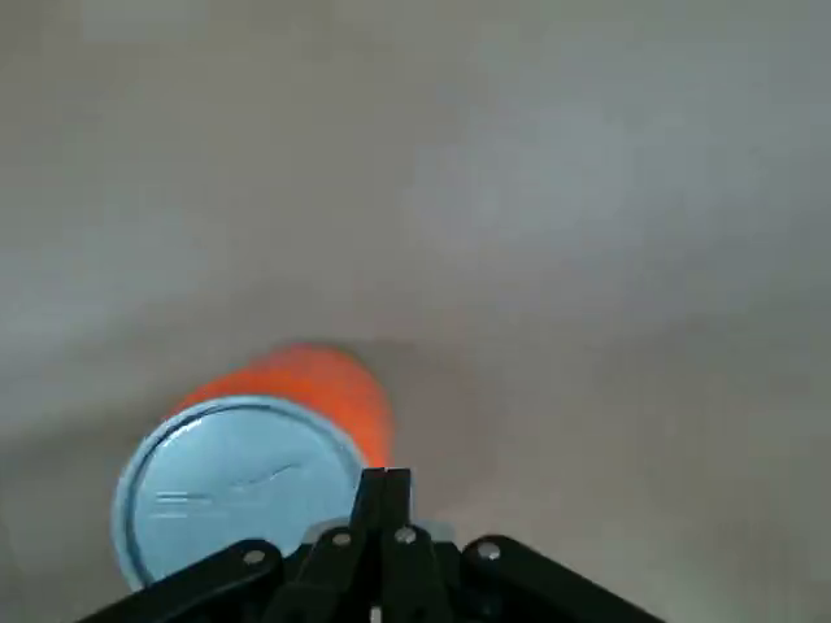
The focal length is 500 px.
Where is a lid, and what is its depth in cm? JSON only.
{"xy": [238, 467], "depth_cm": 31.5}
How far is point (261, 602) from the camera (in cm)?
8.0
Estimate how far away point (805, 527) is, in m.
0.562
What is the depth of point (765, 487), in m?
0.556
